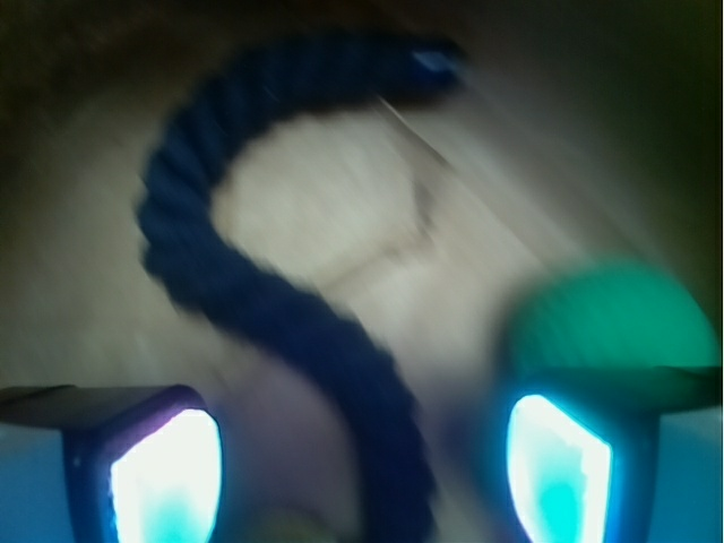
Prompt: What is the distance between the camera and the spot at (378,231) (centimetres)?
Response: 11.0 centimetres

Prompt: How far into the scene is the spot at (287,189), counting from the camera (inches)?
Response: 4.3 inches

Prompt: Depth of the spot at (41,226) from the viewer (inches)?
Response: 4.1 inches

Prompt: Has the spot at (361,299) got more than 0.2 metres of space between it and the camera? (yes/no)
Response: no

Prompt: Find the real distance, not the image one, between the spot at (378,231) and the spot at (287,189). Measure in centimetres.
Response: 2.9 centimetres

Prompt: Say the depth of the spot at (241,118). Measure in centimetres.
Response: 11.3 centimetres

